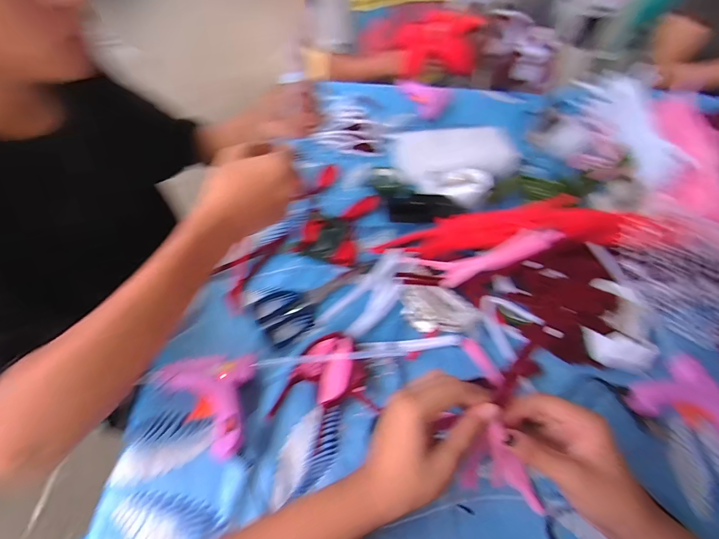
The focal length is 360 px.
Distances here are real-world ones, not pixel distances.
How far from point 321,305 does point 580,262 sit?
0.334 meters

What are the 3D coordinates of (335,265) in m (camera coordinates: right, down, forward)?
(-0.033, -0.005, 0.505)

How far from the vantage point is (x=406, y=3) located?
2.822ft

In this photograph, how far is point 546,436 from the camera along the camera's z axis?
31.2 centimetres

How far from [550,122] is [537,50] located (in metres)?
0.225

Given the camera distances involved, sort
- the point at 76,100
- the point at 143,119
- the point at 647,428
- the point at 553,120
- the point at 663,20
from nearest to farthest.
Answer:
the point at 647,428
the point at 76,100
the point at 143,119
the point at 553,120
the point at 663,20

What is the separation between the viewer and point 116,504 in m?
0.334

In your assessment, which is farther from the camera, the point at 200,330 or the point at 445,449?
the point at 200,330

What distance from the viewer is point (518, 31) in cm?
49.6

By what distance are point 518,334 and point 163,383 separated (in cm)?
41.9

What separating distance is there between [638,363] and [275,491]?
1.364ft

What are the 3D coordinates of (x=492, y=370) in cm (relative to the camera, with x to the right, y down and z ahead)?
(15.5, 11.8, 41.9)

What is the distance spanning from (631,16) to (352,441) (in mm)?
1609

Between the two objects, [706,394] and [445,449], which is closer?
[445,449]

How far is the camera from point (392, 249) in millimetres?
507

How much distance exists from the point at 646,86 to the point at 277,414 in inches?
29.62

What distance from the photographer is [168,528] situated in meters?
0.324

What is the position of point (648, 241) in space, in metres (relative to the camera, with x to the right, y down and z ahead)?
(0.348, -0.033, 0.430)

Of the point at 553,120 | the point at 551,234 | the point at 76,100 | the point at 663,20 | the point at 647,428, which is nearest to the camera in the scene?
the point at 647,428

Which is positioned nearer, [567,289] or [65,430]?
[65,430]

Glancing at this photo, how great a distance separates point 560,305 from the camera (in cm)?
43.9

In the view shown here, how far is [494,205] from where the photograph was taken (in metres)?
0.611

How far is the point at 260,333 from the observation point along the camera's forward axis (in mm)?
441
